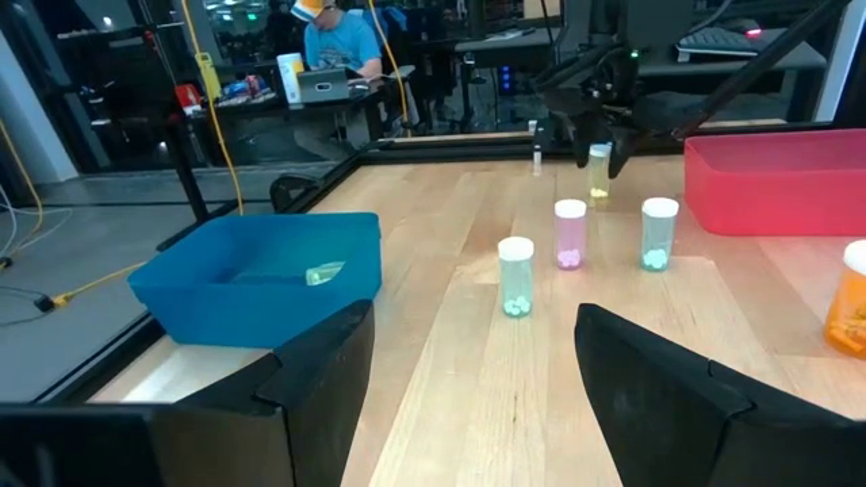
Is the horizontal gap from the orange bottle at 843,330 to the right edge bigger than half the image width?
no
If this photo were printed on thin paper, held up to a light and viewed from the back, on which side would the blue bin at 226,292 be: right or left?
right
